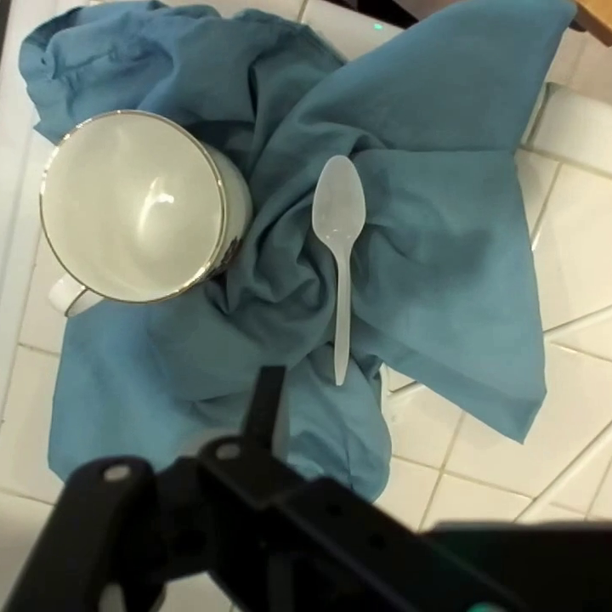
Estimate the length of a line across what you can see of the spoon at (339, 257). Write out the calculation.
True size ≈ 14.0 cm
Opposite edges: (339, 155), (339, 385)
Size in pixels = 385 - 155 = 230 px
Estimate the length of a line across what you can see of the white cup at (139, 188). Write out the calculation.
True size ≈ 9.0 cm
Opposite edges: (126, 111), (158, 300)
Size in pixels = sqrt((158 - 126)^2 + (300 - 111)^2) = 192 px
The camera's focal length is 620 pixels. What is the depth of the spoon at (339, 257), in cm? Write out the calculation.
Distance from the camera = focal length * true size / size in pixels = 620 * 14.0 / 230 = 37.7 cm
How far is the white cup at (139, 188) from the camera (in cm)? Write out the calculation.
Distance from the camera = focal length * true size / size in pixels = 620 * 9.0 / 192 = 29.1 cm
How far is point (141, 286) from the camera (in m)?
0.31
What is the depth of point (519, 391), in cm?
38.6
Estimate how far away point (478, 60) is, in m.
0.36
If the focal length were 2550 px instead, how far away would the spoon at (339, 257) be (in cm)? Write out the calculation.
Distance from the camera = focal length * true size / size in pixels = 2550 * 14.0 / 230 = 155.2 cm
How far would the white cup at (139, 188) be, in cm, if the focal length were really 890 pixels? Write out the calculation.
Distance from the camera = focal length * true size / size in pixels = 890 * 9.0 / 192 = 41.7 cm
